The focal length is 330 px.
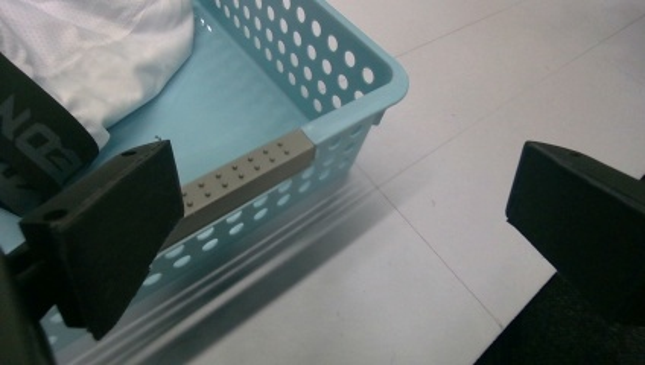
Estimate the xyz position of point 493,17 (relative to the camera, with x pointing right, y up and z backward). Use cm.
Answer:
(18.3, 17.7, -35.0)

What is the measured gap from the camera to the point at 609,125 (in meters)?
0.285

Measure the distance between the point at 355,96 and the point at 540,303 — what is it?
16.2 centimetres

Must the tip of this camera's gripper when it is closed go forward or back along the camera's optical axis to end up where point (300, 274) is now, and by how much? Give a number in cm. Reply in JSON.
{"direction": "forward", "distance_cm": 7.5}

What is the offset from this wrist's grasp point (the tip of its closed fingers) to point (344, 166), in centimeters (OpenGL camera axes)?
(0.9, 0.5, -9.7)

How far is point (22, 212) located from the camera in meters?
0.165

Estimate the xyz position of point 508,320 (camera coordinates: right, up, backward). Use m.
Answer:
(0.105, -0.078, -0.185)

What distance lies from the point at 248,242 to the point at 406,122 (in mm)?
149

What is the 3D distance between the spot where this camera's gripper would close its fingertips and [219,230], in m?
0.078

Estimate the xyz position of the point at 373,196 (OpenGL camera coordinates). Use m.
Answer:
(0.033, -0.009, -0.216)

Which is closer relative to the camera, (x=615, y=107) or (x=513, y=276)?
(x=513, y=276)

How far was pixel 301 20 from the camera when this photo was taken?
0.193 meters

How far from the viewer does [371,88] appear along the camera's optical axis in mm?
173

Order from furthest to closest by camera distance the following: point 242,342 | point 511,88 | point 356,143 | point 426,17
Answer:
point 426,17, point 511,88, point 356,143, point 242,342

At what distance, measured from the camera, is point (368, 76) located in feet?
0.563

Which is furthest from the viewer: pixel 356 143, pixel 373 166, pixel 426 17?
pixel 426 17

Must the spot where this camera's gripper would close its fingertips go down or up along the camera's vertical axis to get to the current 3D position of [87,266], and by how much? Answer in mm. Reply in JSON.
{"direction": "down", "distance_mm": 19}

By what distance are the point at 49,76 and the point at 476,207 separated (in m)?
0.269

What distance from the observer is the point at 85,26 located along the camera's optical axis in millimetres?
215

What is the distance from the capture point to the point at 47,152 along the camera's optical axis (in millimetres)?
165

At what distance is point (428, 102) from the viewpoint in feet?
0.880

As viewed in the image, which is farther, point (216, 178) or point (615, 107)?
point (615, 107)

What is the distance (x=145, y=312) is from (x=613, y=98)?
0.413 meters

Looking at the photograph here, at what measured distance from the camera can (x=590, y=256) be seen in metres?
0.068

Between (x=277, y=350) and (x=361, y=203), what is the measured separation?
9.8 centimetres

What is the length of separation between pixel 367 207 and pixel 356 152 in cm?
3.6

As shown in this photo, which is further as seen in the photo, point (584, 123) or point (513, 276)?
point (584, 123)
